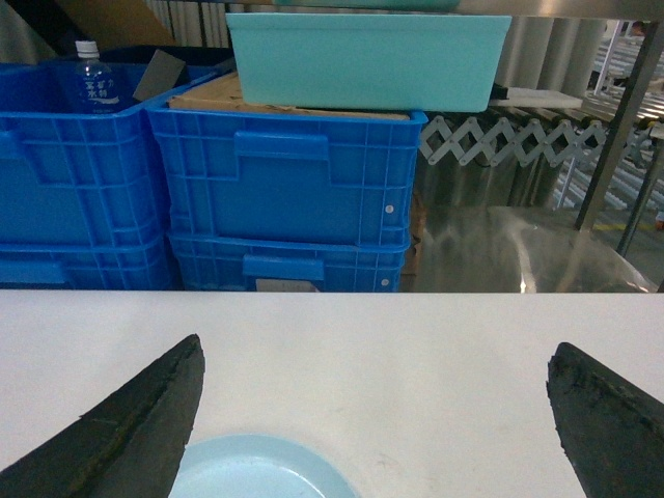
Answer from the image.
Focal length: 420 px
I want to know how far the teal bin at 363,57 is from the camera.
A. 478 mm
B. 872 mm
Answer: A.
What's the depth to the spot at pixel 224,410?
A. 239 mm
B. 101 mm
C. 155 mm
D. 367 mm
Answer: D.
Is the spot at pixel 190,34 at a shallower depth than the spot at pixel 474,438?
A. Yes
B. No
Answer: B.
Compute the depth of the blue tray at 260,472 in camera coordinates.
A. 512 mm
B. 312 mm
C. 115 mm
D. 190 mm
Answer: B.
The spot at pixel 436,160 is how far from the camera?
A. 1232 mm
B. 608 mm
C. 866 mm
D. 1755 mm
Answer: A.
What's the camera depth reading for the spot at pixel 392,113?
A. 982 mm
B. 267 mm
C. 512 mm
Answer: C.
